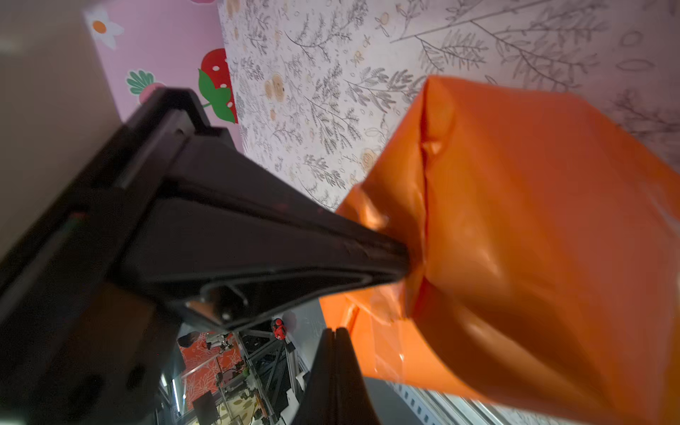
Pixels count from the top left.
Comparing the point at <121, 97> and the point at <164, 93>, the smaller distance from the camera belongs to the point at <164, 93>.
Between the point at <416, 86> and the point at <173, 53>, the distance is 589 millimetres.
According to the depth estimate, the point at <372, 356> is 114 millimetres from the camera.
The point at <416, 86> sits 204 millimetres from the camera.
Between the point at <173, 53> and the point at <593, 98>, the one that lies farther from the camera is the point at <173, 53>.
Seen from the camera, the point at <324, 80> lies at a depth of 297 millimetres.
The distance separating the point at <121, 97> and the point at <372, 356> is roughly 679 millimetres.
